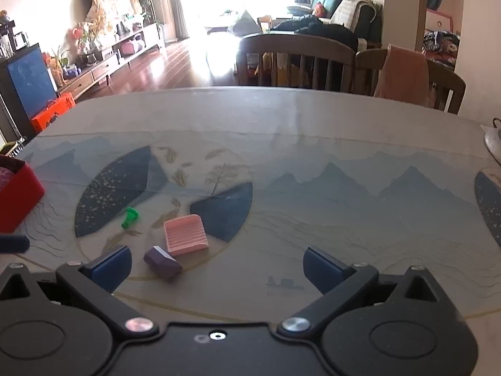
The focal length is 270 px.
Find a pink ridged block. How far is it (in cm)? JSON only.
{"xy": [185, 235], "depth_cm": 27.9}
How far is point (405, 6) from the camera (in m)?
1.194
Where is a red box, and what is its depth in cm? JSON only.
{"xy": [56, 107], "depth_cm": 199.9}
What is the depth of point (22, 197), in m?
0.328
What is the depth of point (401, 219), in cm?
26.2
